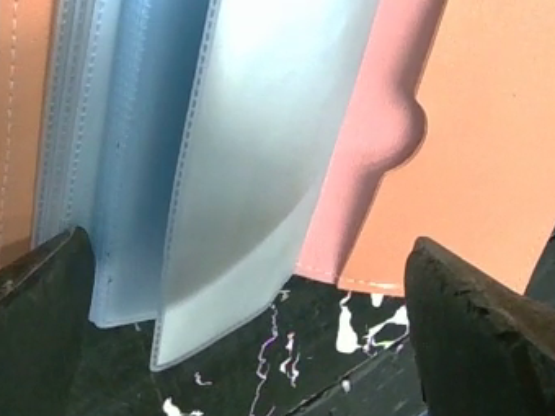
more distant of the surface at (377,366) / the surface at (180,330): The surface at (377,366)
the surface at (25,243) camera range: 14.9cm
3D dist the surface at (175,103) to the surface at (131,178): 1.8cm
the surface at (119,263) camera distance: 15.3cm
